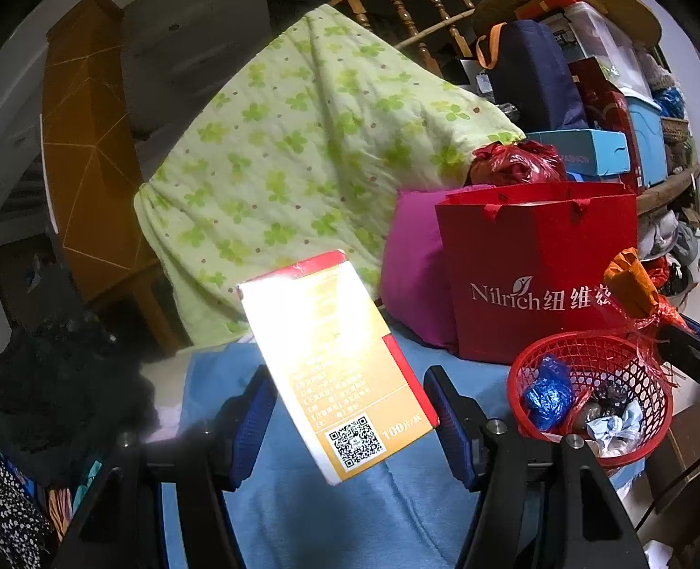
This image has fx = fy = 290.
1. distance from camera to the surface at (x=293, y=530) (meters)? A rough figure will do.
0.30 m.
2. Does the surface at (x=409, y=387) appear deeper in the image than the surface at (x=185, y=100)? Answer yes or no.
No.
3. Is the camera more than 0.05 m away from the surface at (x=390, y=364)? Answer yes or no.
Yes.
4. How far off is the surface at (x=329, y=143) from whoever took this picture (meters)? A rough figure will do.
1.06 m.
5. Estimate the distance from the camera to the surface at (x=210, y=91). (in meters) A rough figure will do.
2.82 m.
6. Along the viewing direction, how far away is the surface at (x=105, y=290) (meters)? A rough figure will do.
0.86 m.
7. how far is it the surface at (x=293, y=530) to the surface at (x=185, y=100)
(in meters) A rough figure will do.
4.24 m.
